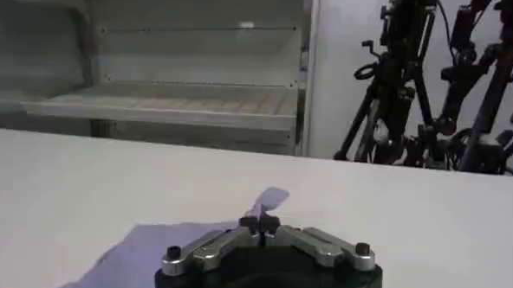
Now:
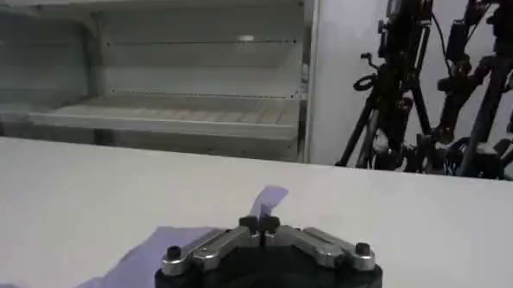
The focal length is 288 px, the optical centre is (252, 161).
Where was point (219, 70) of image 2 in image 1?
[217, 58]
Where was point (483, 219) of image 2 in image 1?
[486, 218]
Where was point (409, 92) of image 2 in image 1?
[411, 82]
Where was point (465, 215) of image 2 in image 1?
[467, 214]
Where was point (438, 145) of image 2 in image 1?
[439, 136]
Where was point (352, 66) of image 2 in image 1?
[353, 54]
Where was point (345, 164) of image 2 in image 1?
[344, 156]
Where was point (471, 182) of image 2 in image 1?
[474, 178]
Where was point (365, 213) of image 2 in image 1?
[361, 211]
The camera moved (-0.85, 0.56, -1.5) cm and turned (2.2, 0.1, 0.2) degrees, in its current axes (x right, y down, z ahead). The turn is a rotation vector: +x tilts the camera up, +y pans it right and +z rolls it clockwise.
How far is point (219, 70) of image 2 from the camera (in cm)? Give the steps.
Match in image 1: (217, 58)
Lens distortion: small
With the camera's turn undone = (217, 58) rotated by (-2.2, -0.1, -0.2) degrees = (217, 70)
Shift in x = 217 − 219 = -2 px, too small to triangulate
Estimated depth ≈ 113.3 cm
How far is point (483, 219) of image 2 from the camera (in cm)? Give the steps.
Match in image 1: (486, 218)
Lens distortion: small
With the camera's turn undone = (486, 218) rotated by (-2.2, -0.1, -0.2) degrees = (487, 229)
Shift in y = 229 − 219 = 10 px
Pixels from centre = 229 − 161 = 68 px
Depth = (focal length × move down − pixels from centre × move ahead) / shift = (288 × 0.56 − 68 × (-1.5)) / 10 = (161.28 − (-102)) / 10 = 263.28 / 10 = 26.3 cm
